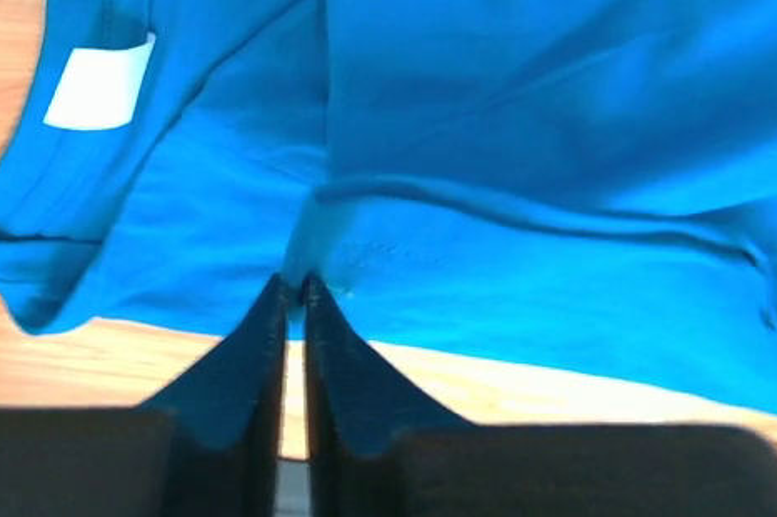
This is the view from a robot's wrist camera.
Prompt: Which vertical rule-of-thirds line is the white label seen at (97, 90) nearer to: right or left?
[1] left
[2] right
Response: [1] left

Prompt: If you had to point to where the white label seen at (97, 90) is, would you point left or right of centre?
[1] right
[2] left
Response: [2] left

